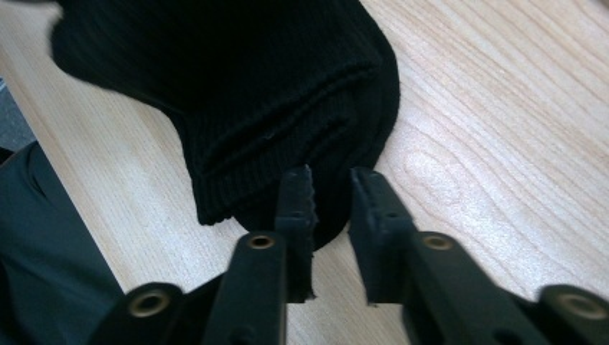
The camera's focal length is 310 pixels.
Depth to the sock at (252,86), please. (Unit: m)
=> 0.101 meters.
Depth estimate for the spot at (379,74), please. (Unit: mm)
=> 99 millimeters.
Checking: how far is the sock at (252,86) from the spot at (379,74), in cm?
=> 4.1 centimeters.
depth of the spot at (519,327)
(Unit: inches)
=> 1.8 inches.
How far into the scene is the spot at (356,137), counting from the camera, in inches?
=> 3.8 inches.
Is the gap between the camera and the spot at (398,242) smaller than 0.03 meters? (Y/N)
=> N.
